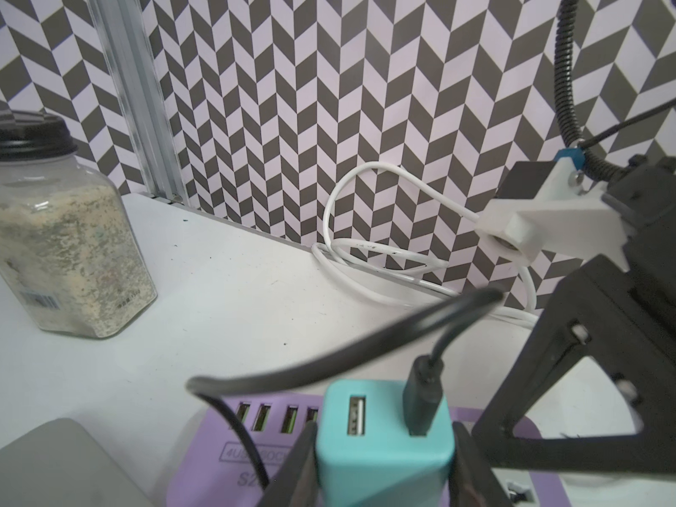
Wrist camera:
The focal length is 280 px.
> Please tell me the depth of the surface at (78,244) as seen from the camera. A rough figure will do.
Roughly 18 centimeters.
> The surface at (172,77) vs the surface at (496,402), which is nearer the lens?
The surface at (496,402).
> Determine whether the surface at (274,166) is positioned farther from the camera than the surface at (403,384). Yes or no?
Yes.
